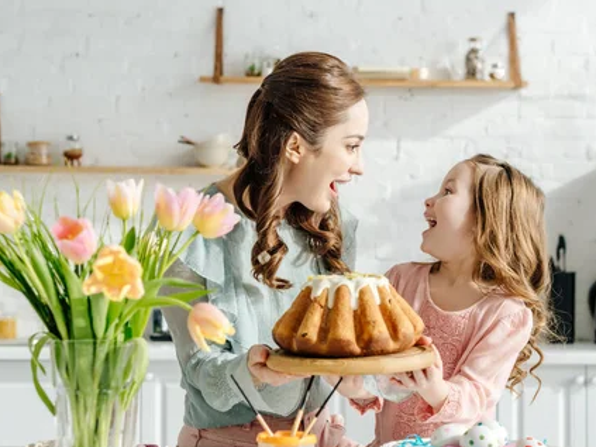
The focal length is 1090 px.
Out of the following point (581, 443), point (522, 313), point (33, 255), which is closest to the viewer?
point (33, 255)

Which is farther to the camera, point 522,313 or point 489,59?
point 489,59

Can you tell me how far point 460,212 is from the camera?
8.08ft

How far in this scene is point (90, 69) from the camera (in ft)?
15.0

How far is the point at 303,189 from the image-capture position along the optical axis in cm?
222

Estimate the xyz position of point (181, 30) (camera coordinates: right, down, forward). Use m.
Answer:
(-0.49, -0.81, 4.59)

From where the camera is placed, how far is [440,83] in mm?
4405

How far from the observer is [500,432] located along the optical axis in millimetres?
1747

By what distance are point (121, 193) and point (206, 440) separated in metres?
0.80

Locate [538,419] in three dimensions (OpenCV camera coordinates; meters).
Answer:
(0.89, 0.73, 3.99)

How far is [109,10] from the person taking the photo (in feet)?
15.1

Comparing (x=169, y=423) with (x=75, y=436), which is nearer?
(x=75, y=436)

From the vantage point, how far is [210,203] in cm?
163

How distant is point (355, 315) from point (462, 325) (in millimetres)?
613

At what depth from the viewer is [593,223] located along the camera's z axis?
4554 mm

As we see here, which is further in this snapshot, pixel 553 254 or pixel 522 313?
pixel 553 254

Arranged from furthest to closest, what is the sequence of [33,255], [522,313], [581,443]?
1. [581,443]
2. [522,313]
3. [33,255]

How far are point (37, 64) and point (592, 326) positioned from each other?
258 centimetres

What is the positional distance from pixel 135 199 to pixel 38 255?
0.54 ft

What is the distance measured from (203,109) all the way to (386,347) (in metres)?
2.93

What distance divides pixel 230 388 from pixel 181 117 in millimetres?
2692

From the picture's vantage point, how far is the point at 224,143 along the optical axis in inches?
174

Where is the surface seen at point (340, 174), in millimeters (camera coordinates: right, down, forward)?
(86, -100, 2204)
